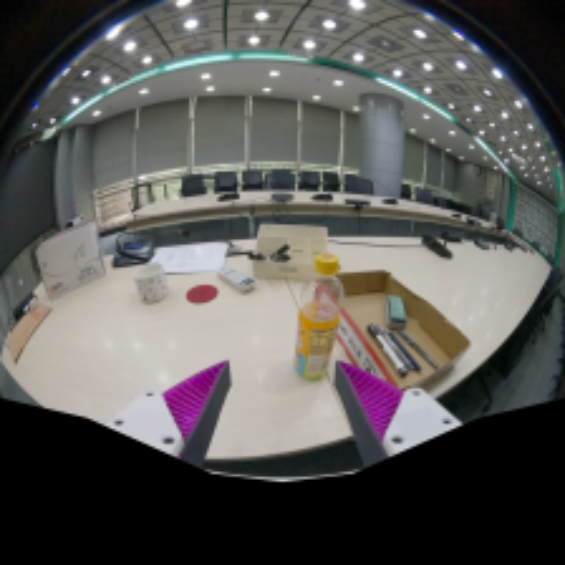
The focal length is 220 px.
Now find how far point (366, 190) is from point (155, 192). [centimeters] 460.2
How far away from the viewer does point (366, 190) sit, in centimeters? 323.1
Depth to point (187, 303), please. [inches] 20.8
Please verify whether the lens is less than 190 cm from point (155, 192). No.
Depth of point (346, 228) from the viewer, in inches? 89.9
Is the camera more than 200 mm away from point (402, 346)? Yes.
